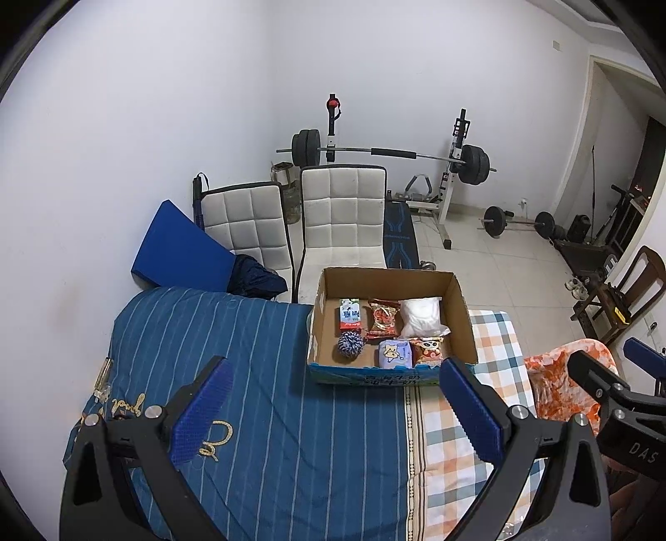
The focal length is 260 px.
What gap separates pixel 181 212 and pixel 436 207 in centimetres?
198.1

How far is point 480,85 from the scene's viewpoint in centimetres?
132.6

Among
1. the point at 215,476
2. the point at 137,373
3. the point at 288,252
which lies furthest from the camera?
the point at 288,252

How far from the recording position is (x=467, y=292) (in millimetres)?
1590

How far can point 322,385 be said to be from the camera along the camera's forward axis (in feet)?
1.721

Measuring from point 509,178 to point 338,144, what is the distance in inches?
64.38

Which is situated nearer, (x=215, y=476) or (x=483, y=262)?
(x=215, y=476)

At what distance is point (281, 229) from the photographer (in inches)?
42.82

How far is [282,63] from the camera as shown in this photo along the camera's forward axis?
136.8 centimetres

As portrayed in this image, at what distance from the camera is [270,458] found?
0.410 m

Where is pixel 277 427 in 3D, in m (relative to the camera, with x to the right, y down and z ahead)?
(-0.120, 0.299, 0.456)

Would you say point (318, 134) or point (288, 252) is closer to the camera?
point (288, 252)

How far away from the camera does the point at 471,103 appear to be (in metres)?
1.454

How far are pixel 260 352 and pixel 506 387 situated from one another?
0.618 metres

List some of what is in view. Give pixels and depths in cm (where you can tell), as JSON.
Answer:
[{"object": "blue-white yarn ball", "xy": [349, 343], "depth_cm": 53.6}, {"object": "cartoon snack pack", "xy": [428, 350], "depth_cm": 50.9}, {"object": "white soft bag", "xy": [421, 317], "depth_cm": 55.2}, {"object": "blue striped cover", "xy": [233, 374]}, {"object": "small carton", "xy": [349, 313], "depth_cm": 60.1}, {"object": "red snack pack", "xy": [383, 318], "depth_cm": 59.6}]

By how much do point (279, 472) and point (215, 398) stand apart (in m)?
0.443

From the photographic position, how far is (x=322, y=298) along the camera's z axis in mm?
636

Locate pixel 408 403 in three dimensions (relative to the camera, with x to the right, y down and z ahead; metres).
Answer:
(0.156, 0.262, 0.491)
